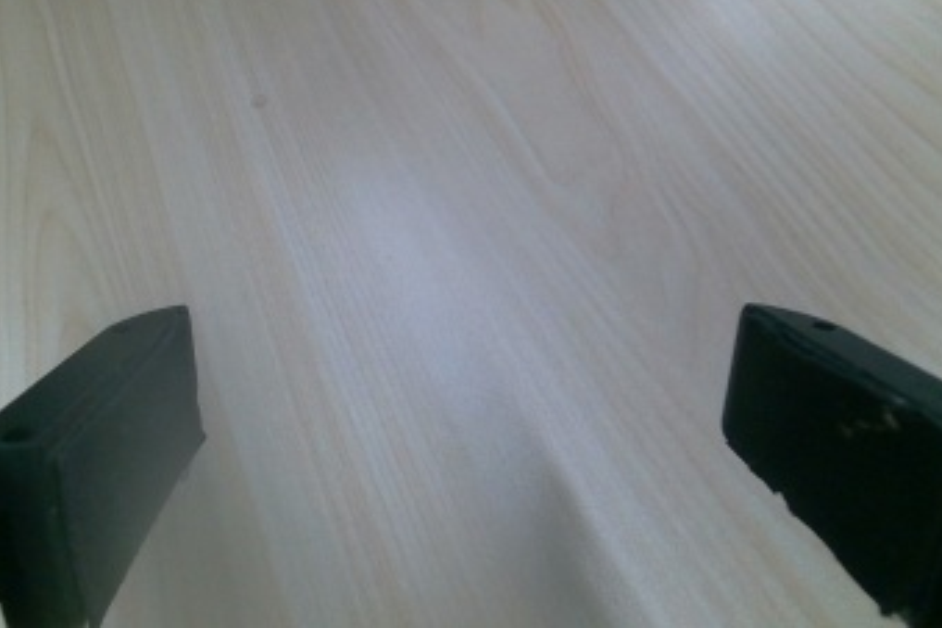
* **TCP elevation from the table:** 2.5 in
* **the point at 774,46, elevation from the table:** 0.0 in
